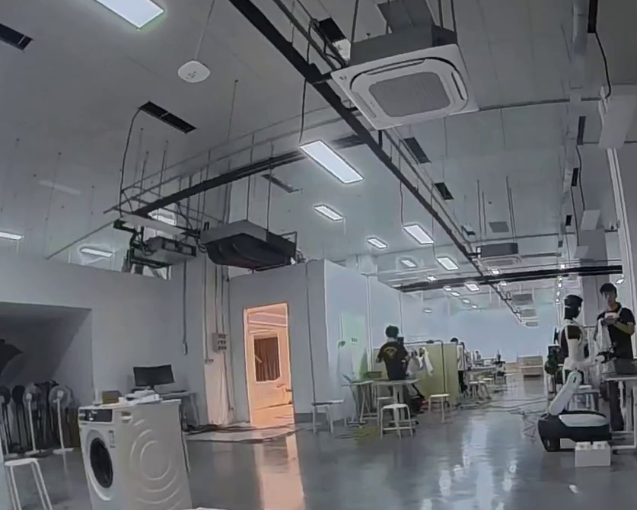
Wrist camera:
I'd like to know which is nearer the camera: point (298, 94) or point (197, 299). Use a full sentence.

Comparing point (298, 94) with point (197, 299), the nearer to the camera is point (298, 94).

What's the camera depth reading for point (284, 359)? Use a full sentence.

Point (284, 359) is at a depth of 26.1 ft.

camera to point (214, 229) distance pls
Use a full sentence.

The estimated depth of point (214, 229) from the camera is 24.8 ft.

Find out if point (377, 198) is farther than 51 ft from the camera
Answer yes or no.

No

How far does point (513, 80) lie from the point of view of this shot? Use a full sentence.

Point (513, 80) appears at a camera distance of 19.3 ft.

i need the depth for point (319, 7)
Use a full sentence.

In camera coordinates, point (319, 7) has a depth of 16.3 ft.

